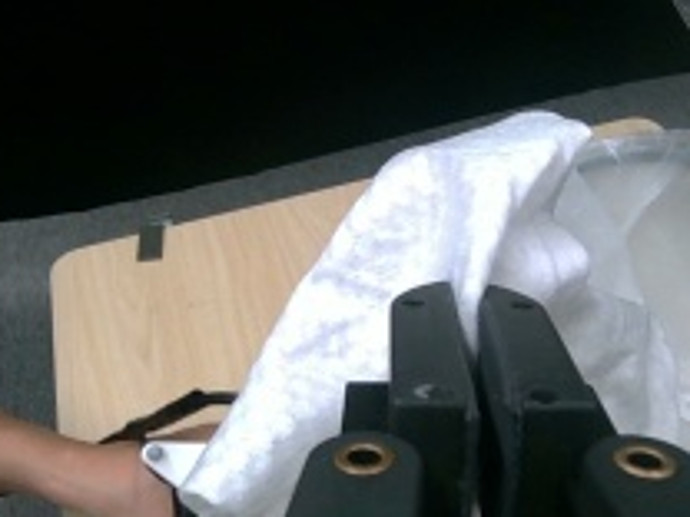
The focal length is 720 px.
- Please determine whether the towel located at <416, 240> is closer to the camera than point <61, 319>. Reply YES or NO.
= YES
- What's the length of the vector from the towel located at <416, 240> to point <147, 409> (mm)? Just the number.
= 439
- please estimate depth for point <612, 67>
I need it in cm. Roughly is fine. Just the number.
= 155
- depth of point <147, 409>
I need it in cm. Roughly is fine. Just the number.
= 52
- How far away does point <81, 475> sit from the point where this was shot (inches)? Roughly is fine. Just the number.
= 16
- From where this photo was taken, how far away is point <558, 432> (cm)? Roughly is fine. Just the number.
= 7
